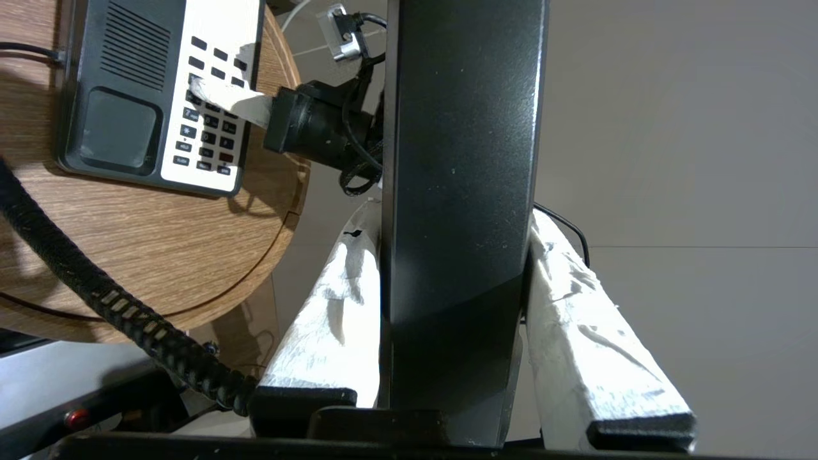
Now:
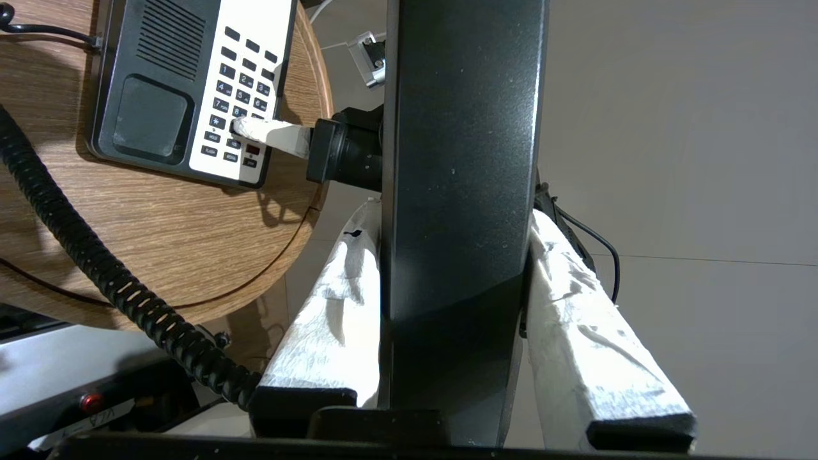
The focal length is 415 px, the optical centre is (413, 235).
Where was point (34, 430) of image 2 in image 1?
[18, 450]
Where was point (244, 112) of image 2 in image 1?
[215, 121]
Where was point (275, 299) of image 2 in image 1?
[262, 306]
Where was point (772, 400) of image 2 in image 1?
[751, 379]
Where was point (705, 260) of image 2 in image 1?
[682, 247]
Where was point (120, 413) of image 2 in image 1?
[107, 427]
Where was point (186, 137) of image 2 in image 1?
[157, 148]
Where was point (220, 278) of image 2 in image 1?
[199, 287]
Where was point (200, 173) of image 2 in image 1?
[173, 183]
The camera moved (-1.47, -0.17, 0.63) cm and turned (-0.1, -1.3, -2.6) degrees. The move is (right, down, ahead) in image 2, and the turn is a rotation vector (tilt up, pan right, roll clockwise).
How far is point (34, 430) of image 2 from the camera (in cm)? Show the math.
Same point in image 1: (18, 450)
Lens distortion: small
Corrected for the turn = (18, 450) rotated by (0.1, 1.3, 2.6) degrees = (27, 427)
Parallax in x = 27 − 34 = -7 px, too small to triangulate
Depth ≈ 56.5 cm
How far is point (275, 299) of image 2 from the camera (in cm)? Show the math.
Same point in image 1: (262, 306)
Lens distortion: small
Corrected for the turn = (262, 306) rotated by (0.1, 1.3, 2.6) degrees = (270, 298)
Parallax in x = 270 − 275 = -5 px, too small to triangulate
Depth ≈ 130.2 cm
